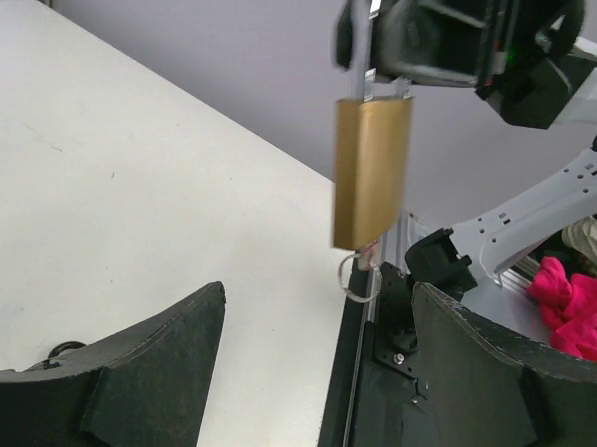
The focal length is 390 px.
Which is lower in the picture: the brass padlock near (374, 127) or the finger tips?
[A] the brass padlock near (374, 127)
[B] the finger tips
[B] the finger tips
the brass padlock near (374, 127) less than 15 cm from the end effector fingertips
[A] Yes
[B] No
[A] Yes
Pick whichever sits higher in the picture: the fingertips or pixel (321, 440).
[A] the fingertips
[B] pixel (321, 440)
[A] the fingertips
